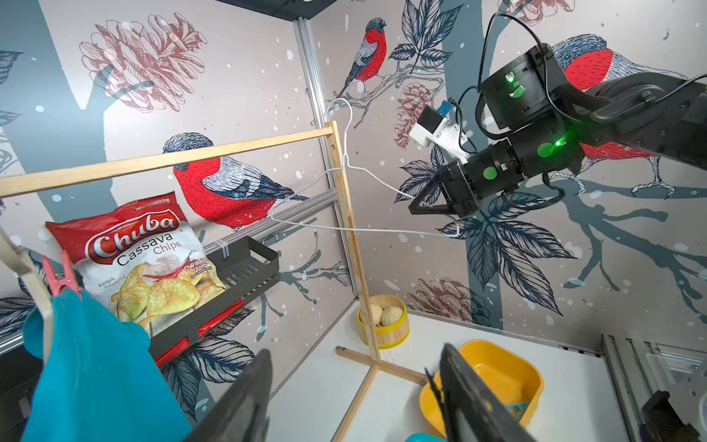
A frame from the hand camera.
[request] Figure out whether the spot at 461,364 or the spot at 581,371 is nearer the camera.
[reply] The spot at 461,364.
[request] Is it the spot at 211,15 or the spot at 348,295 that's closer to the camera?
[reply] That would be the spot at 211,15.
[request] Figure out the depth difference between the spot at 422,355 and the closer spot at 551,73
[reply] It's 427 millimeters farther away.
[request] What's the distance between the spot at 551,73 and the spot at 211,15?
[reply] 707 millimeters or so.
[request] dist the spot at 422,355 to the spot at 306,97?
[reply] approx 825 millimeters
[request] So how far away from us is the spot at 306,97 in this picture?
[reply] Estimated at 836 millimeters.
